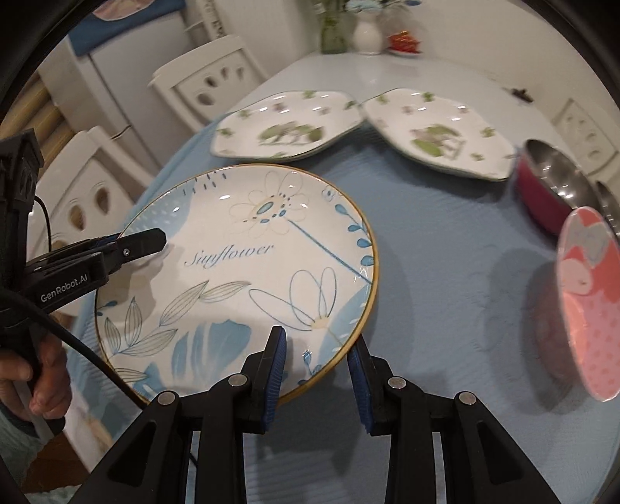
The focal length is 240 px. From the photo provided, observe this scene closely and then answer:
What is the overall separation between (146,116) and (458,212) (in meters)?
0.978

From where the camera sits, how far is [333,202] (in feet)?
0.509

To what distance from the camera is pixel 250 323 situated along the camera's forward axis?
13.8 cm

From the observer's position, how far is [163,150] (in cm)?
69.9

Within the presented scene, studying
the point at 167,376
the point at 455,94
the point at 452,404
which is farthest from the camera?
the point at 455,94

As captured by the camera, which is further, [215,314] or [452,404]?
[215,314]

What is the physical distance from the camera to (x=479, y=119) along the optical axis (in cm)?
20.1

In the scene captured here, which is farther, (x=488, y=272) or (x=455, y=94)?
(x=455, y=94)

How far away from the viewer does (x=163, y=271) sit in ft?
0.533

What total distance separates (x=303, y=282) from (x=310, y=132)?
20.4 centimetres

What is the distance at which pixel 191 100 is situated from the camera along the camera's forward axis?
1.176 feet

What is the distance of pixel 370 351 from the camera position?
0.140m

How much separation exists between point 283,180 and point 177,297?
0.119 meters

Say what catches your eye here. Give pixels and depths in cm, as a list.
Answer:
- sunflower plate (240, 264): 16.0 cm

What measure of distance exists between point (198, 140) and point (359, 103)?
0.257 meters

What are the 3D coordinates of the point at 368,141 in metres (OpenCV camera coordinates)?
(0.062, -0.146, 0.229)

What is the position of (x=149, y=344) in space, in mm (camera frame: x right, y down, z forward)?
(-118, 51, 138)

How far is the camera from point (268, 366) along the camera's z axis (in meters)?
0.088
